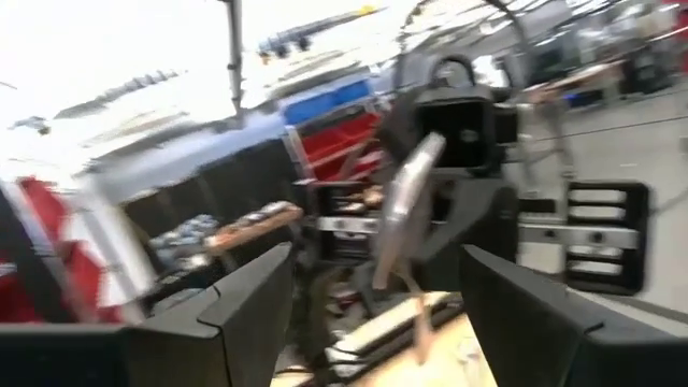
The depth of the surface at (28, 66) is 3.0 m.
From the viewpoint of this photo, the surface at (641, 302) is 1.7 m away.
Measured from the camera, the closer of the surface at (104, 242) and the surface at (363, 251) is the surface at (363, 251).
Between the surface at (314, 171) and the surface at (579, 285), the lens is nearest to the surface at (579, 285).
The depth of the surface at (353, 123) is 3.7 m.
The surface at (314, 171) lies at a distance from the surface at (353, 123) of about 0.7 m.
